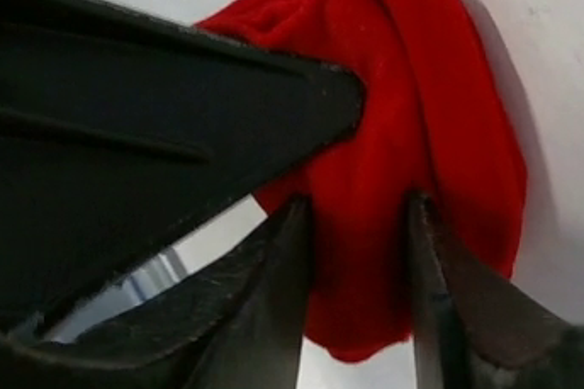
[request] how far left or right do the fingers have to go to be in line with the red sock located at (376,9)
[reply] right by 0.3 centimetres
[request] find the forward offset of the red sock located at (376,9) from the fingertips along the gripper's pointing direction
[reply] about 2.5 centimetres
